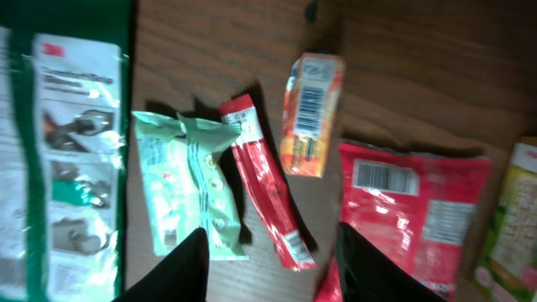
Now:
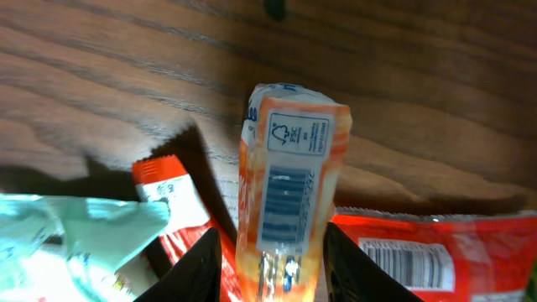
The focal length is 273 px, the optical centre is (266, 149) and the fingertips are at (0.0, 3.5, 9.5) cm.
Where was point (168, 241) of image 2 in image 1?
[237, 150]
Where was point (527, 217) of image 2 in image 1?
[478, 159]
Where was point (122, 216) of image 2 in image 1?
[214, 130]
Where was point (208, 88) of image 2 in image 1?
[269, 62]
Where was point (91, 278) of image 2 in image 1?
[198, 157]
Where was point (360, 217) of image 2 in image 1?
[357, 147]
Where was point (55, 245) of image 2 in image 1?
[181, 138]
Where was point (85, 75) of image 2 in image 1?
[202, 52]
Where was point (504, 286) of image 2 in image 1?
[454, 198]
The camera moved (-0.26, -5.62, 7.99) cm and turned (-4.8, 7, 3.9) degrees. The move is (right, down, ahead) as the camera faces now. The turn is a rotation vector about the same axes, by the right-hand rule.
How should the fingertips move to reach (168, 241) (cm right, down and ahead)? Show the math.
Same point in image 1: (237, 150)
Lens distortion: small
Corrected for the turn = (237, 150) rotated by (4.8, -7, -3.9) degrees = (202, 130)
Shift in y = 130 - 241 = -111 px
Pixels from centre = 130 - 149 = -19 px
Depth = (focal length * move down - pixels from centre * move ahead) / shift = (273 * (-5.62) - (-19) * 7.99) / (-111) = (-1534.26 - (-151.81)) / (-111) = -1382.45 / (-111) = 12.5 cm
Right of the camera = (x - centre x) * depth / focal length = (168 - 266) * 12.5 / 273 = -4.5 cm
Down from the camera = (y - centre y) * depth / focal length = (241 - 149) * 12.5 / 273 = 4.2 cm
Offset = (right, down, depth) - fingertips = (-4.5, 4.2, 12.5) - (0.0, 3.5, 9.5) = (-4.5, 0.7, 3.0) cm
Between the fingers? no
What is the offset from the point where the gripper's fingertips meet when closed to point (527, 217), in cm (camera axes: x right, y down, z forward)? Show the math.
Same point in image 1: (478, 159)
Lens distortion: small
Corrected for the turn = (478, 159) rotated by (4.8, -7, -3.9) degrees = (429, 124)
Shift in x = 429 - 527 = -98 px
Pixels from centre = 429 - 266 = 163 px
Depth = (focal length * move right - pixels from centre * move ahead) / shift = (273 * (-0.26) - 163 * 7.99) / (-98) = (-70.98 - 1302.37) / (-98) = -1373.35 / (-98) = 14.0 cm
Right of the camera = (x - centre x) * depth / focal length = (527 - 266) * 14.0 / 273 = 13.4 cm
Down from the camera = (y - centre y) * depth / focal length = (217 - 149) * 14.0 / 273 = 3.5 cm
Offset = (right, down, depth) - fingertips = (13.4, 3.5, 14.0) - (0.0, 3.5, 9.5) = (13.4, 0.0, 4.5) cm
Between the fingers? no
